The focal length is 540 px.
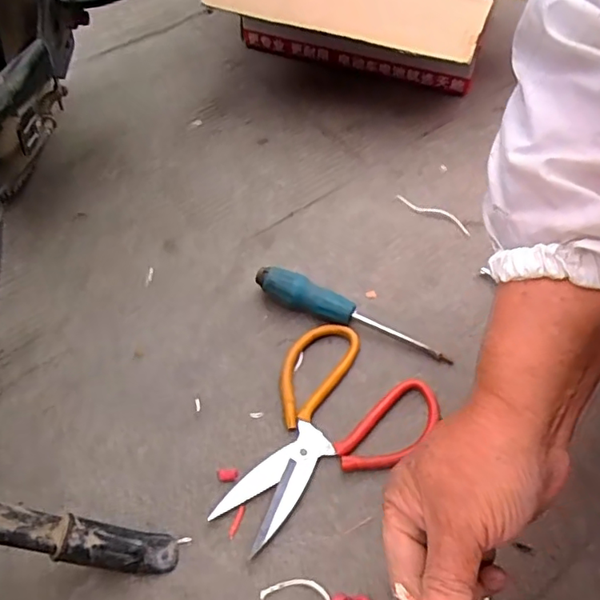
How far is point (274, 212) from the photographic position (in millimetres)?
586

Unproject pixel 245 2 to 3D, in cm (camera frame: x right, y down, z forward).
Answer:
(-5.8, -31.4, 57.3)

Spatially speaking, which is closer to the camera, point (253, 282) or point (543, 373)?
point (543, 373)

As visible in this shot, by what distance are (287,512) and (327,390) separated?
0.106 m

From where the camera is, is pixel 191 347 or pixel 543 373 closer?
pixel 543 373

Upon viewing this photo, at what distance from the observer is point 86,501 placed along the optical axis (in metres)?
0.426

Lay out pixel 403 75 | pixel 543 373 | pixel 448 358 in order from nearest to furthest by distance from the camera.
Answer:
pixel 543 373 < pixel 448 358 < pixel 403 75

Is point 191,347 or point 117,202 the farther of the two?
point 117,202

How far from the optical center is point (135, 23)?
0.780 metres

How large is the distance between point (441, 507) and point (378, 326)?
255 millimetres

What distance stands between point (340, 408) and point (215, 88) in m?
0.450

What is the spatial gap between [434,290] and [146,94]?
1.465 ft

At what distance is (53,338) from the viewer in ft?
1.652

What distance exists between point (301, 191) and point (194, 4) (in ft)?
1.274

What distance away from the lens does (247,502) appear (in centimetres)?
42.2

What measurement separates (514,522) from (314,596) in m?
0.202

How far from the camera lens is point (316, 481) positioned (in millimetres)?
434

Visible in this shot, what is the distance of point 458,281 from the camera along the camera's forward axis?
0.540 metres

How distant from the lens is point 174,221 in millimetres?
581

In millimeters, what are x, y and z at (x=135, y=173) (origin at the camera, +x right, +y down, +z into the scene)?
(-186, -144, 615)

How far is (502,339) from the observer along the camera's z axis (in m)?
0.272

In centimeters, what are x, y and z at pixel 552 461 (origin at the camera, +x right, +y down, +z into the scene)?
(12.4, 7.9, 26.6)

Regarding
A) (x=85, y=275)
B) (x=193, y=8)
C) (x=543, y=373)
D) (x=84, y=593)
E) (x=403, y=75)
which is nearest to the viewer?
(x=543, y=373)
